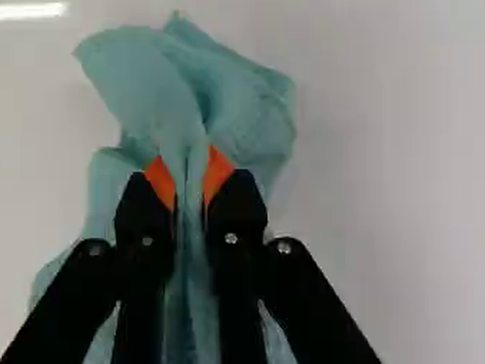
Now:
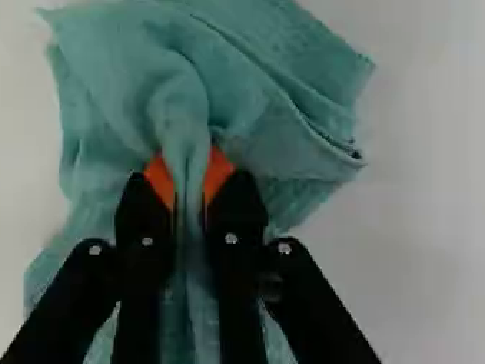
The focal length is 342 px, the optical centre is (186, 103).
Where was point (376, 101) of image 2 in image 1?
[296, 94]
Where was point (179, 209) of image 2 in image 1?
moved
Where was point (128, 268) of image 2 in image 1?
on the gripper
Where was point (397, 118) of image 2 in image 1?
[311, 106]
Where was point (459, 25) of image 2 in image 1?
[345, 39]
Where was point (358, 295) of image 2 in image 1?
hidden
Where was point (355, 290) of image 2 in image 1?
hidden
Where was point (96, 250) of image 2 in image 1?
on the gripper
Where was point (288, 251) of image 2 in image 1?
on the gripper
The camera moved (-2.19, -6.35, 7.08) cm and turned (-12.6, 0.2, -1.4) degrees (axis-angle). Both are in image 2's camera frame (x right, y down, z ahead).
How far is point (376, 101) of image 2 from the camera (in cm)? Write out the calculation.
In image 1: (296, 94)
Lens distortion: small
With the camera's turn undone = (296, 94) rotated by (12.6, -0.2, 1.4) degrees = (299, 20)
Disparity in y = 20 - 101 = -81 px
Pixels from centre = 20 - 103 = -83 px
Depth = (focal length · move down - pixels from centre · move ahead) / disparity = (342 · (-6.35) - (-83) · 7.08) / (-81) = (-2171.7 - (-587.64)) / (-81) = -1584.06 / (-81) = 19.6 cm
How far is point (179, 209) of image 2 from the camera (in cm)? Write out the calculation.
In image 1: it moved, so can't triangulate
Depth ≈ 13.1 cm
